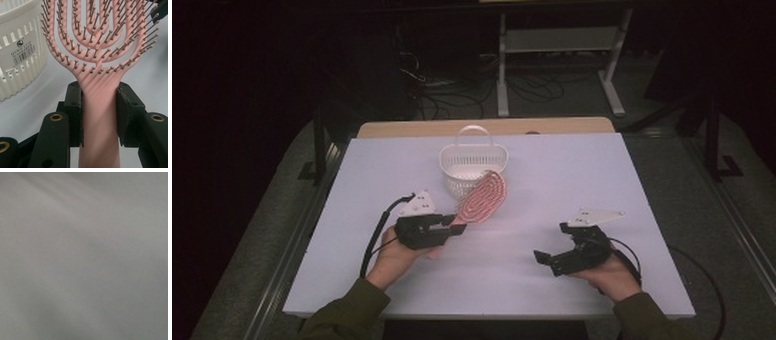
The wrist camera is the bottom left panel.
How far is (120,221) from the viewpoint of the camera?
0.628 feet

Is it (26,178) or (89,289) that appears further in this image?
(26,178)

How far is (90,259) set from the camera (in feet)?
0.574

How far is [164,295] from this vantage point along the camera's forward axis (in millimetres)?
155

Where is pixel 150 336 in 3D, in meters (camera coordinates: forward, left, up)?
(0.143, -0.037, -0.045)

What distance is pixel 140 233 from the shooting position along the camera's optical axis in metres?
0.184

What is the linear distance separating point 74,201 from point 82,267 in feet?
0.220

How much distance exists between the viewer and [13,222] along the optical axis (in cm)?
20.3

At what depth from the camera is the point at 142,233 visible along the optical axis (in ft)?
0.602

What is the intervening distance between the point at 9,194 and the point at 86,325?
14.4 cm

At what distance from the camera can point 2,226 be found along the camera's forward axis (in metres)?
0.202

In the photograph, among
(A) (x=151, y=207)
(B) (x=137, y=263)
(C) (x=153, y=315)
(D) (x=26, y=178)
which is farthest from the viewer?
(D) (x=26, y=178)

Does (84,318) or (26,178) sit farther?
(26,178)

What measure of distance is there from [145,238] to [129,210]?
0.030 m

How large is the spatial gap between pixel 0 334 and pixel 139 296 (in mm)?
90

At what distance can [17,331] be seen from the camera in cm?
15.1

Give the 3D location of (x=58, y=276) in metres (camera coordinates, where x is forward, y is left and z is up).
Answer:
(0.170, 0.018, -0.014)

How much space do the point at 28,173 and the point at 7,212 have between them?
0.177 ft

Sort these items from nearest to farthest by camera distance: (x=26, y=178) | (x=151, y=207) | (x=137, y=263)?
(x=137, y=263) → (x=151, y=207) → (x=26, y=178)

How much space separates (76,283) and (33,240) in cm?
5.2

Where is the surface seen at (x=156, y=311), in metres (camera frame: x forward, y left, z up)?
(0.151, -0.043, -0.033)

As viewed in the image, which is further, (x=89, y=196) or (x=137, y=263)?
(x=89, y=196)

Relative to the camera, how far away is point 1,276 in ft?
0.572
